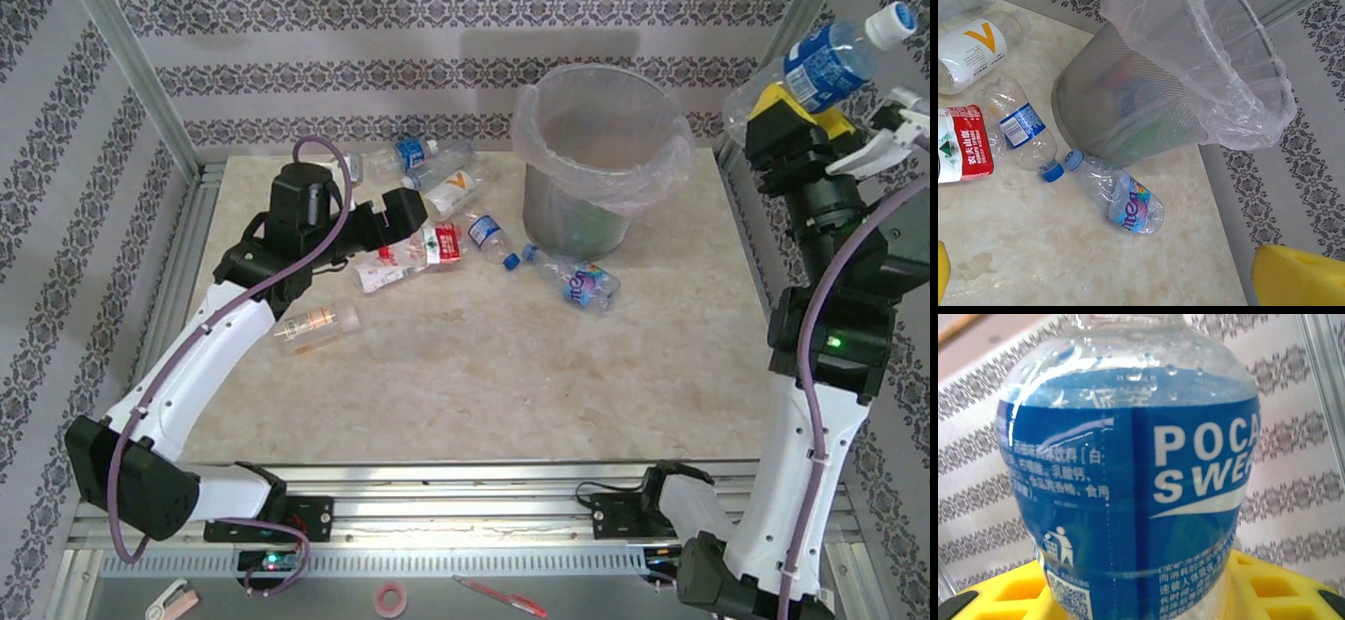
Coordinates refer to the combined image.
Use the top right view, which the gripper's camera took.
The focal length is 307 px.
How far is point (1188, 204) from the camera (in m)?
0.673
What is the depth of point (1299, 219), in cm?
65.6
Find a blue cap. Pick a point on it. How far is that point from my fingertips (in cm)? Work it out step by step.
Where the fingertips would meet: at (1101, 258), depth ≈ 9.4 cm
Blue cap: at (1075, 159), depth ≈ 45.4 cm
Ahead = object depth - fingertip depth = 45.4 - 9.4 = 36.0 cm
Right of the fingertips ≈ -3.5 cm
Down from the fingertips ≈ -1.4 cm
Distance = √(ahead² + right² + down²) = √(36.0² + (-3.5)² + (-1.4)²) = 36.2 cm
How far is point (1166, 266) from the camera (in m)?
0.558
